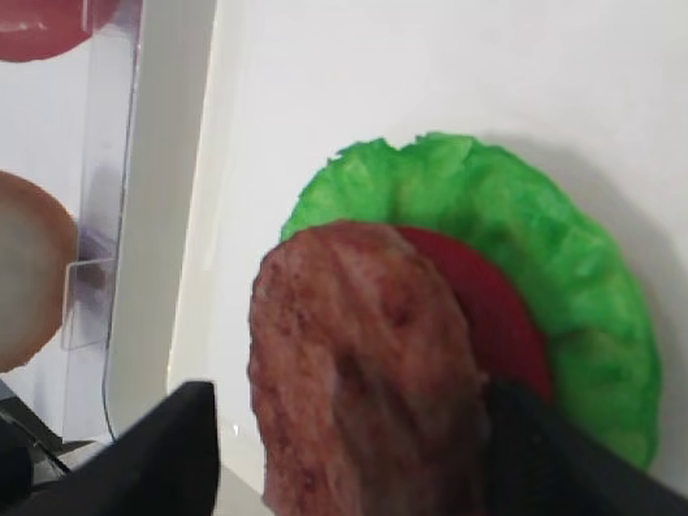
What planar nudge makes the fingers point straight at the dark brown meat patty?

0.003 metres to the right / 0.010 metres up.

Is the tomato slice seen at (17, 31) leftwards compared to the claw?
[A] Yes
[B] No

[A] Yes

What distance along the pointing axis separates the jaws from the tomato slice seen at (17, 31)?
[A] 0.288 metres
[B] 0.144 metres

[B] 0.144 metres

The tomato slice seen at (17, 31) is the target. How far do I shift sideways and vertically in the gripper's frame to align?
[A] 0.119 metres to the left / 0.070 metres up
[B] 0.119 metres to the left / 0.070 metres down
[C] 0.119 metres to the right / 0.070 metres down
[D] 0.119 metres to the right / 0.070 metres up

[A] 0.119 metres to the left / 0.070 metres up

